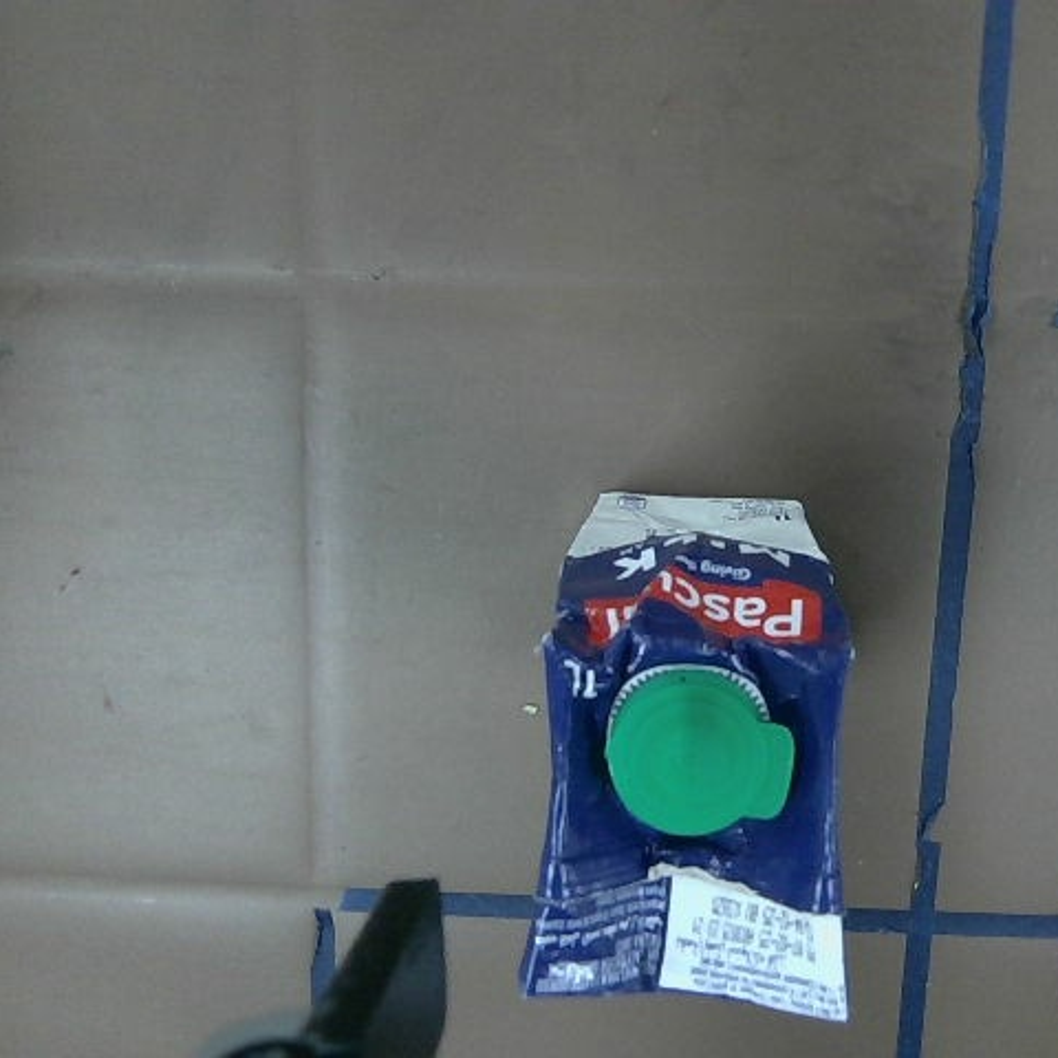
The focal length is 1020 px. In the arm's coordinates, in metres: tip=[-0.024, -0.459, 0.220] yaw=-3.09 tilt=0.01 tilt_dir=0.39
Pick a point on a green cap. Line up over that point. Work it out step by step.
Green cap: at (699, 759)
Going straight down, the gripper lands at: (738, 818)
Error right in the picture ≈ -0.007 m
Error up in the picture ≈ 0.011 m
Picture right, in the arm's axes = (cos(yaw), sin(yaw)) = (cos(-3.09), sin(-3.09)) = (-0.999, -0.052)
Picture up, in the arm's axes = (-sin(yaw), cos(yaw)) = (0.052, -0.999)
Move = error right · picture right + error up · picture up = -0.007 · (-0.999, -0.052) + 0.011 · (0.052, -0.999) = (0.008, -0.011) m
Goal = tip + move = (-0.024, -0.459) + (0.008, -0.011) = (-0.016, -0.470) m
Distance to move = √(0.008² + (-0.011)²) = 0.014 m
Lined up already (within 0.02 m)? 0.014 < 0.02, so yes
